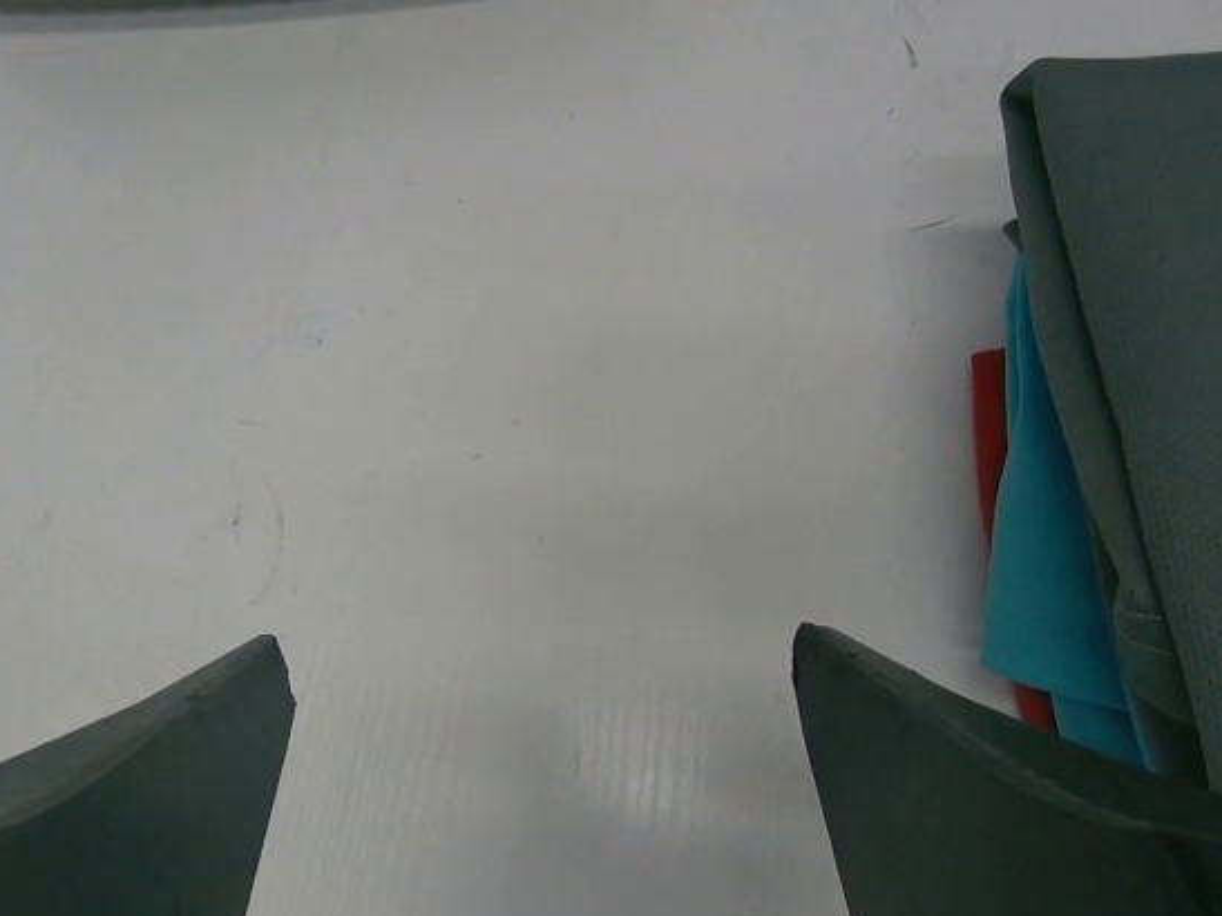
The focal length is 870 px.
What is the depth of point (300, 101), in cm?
34.5
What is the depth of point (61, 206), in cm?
35.7
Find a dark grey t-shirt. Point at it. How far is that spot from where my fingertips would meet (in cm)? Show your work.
Where the fingertips would meet: at (544, 651), depth: about 14.9 cm
Dark grey t-shirt: at (1153, 269), depth: about 16.6 cm
Ahead = object depth - fingertip depth = 16.6 - 14.9 = 1.7 cm
Right of the fingertips: about 11.7 cm
Down from the fingertips: about -7.1 cm
Total distance = sqrt(ahead^2 + right^2 + down^2) = sqrt(1.7^2 + 11.7^2 + (-7.1)^2) = 13.8 cm
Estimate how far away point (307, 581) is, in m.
0.279
